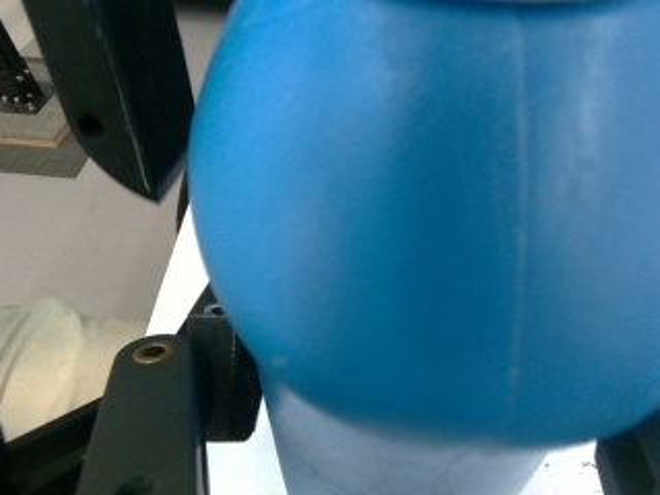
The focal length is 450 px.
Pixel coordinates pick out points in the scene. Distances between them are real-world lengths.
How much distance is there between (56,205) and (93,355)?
1134 mm

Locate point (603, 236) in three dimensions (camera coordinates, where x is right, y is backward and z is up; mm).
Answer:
(30, -48, 1)

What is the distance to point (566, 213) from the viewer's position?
1.85 inches

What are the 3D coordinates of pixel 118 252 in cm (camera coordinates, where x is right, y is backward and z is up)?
(-55.9, -119.3, -1.4)

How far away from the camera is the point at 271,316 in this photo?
0.06m

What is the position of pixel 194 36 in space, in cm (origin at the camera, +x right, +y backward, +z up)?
(-62.2, -206.8, 97.5)

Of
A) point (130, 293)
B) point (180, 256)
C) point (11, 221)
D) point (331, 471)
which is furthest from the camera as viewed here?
point (11, 221)

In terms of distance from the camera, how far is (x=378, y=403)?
5.5cm

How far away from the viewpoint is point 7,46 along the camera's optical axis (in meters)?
1.47

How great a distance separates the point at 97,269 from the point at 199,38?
4.426 ft

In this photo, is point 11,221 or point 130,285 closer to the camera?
point 130,285

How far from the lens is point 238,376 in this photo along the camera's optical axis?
0.09 meters

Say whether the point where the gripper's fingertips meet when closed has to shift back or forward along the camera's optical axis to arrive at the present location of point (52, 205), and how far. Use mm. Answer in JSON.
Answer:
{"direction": "forward", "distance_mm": 1187}

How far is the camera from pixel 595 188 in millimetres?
47

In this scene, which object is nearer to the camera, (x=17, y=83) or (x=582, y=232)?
(x=582, y=232)

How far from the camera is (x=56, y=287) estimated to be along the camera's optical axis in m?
1.12

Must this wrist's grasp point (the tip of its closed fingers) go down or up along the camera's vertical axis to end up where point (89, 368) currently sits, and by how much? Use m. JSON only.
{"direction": "down", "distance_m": 0.088}

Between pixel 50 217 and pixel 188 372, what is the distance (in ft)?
4.66

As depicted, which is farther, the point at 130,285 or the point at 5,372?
the point at 130,285

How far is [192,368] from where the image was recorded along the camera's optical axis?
0.253ft

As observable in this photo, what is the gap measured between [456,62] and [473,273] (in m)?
0.02

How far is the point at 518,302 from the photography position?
49mm

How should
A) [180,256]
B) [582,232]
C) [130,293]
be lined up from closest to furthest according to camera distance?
1. [582,232]
2. [180,256]
3. [130,293]

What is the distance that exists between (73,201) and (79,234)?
0.14 metres

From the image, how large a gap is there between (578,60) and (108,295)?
3.980ft

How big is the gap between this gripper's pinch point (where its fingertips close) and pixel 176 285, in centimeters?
18.6

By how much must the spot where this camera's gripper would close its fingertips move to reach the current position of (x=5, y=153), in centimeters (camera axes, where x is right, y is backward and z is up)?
(-104.9, -132.8, 30.7)
